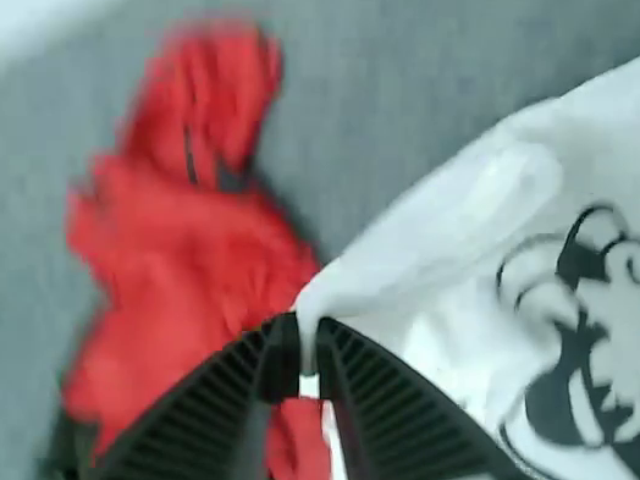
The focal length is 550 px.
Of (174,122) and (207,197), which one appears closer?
(207,197)

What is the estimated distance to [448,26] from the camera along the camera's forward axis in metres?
0.33

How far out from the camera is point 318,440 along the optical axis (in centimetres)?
28.5

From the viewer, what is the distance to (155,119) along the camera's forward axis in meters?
0.37

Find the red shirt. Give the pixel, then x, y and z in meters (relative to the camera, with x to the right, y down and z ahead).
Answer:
[181,233], at (-0.082, -0.004, 0.330)

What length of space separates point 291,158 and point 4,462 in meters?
0.29

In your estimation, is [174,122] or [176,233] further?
[174,122]

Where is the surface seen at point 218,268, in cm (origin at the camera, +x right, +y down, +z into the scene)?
(-6.0, 1.6, 32.6)

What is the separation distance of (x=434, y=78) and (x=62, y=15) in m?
0.32

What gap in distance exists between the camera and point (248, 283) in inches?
12.41

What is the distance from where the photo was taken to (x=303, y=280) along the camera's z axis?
1.015 ft

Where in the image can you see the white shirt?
(535, 294)

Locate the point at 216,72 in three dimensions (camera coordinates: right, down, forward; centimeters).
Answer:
(-6.6, -10.7, 35.5)

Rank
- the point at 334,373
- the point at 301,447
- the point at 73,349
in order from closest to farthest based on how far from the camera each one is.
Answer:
the point at 334,373 → the point at 301,447 → the point at 73,349

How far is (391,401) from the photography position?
0.10 metres

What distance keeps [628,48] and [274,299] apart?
9.23 inches

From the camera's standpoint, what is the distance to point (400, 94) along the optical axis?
333 mm

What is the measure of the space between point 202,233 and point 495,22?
0.21 meters

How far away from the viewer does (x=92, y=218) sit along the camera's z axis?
0.36 metres
